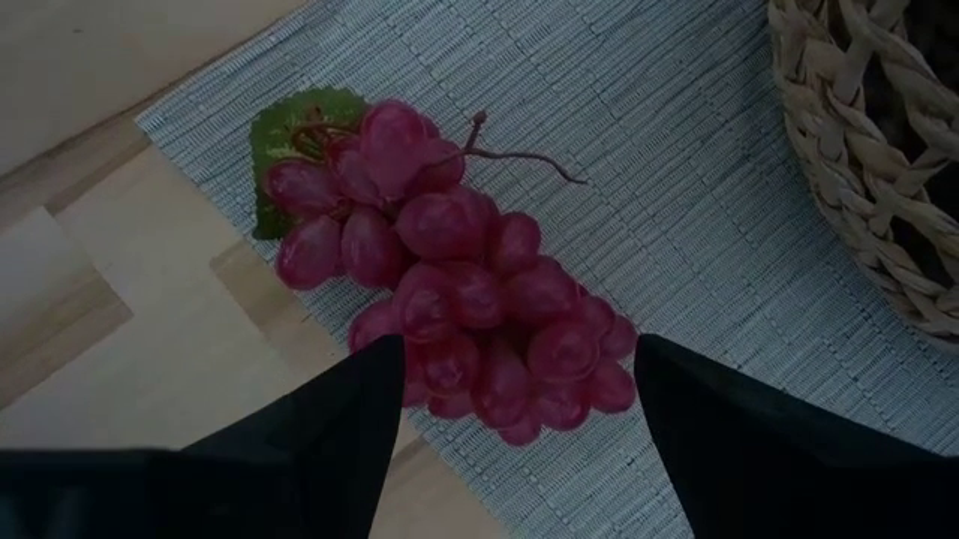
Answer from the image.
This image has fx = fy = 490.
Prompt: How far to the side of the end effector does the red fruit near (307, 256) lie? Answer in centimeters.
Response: The left-right offset of the red fruit near (307, 256) with respect to the end effector is 5.9 centimeters left.

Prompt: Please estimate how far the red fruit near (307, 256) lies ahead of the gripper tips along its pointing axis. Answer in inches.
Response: Measured along the approach axis, the fingertips are short of the red fruit near (307, 256) by 1.3 inches.

